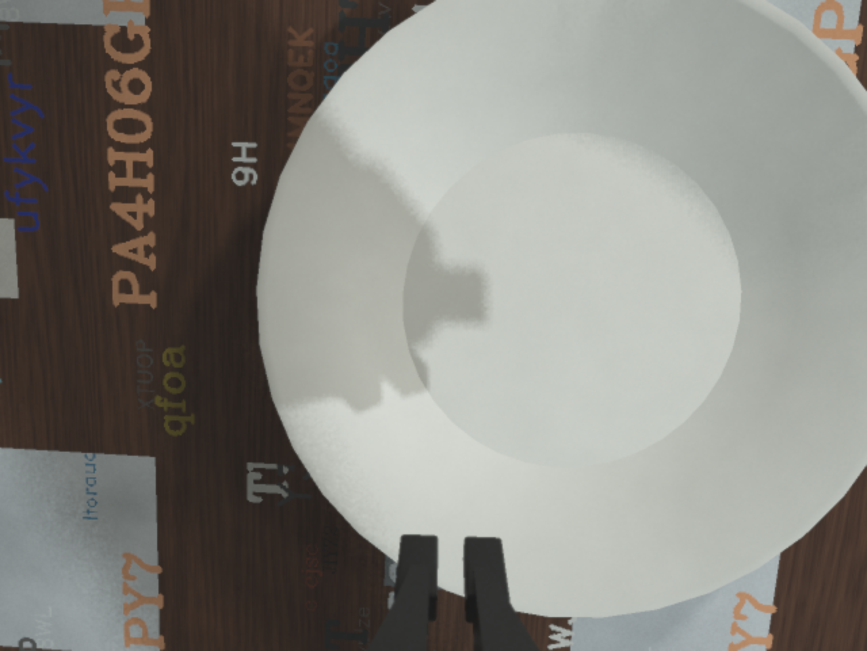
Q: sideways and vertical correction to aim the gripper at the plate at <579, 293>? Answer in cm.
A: right by 4.1 cm; up by 5.0 cm
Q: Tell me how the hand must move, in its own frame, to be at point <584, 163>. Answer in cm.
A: right by 4.1 cm; up by 9.0 cm; forward by 6.6 cm
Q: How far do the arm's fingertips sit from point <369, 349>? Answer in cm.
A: 6.8 cm
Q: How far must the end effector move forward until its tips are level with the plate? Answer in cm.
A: 6.0 cm
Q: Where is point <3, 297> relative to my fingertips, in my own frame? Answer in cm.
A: left by 15.2 cm; up by 4.6 cm; forward by 6.6 cm
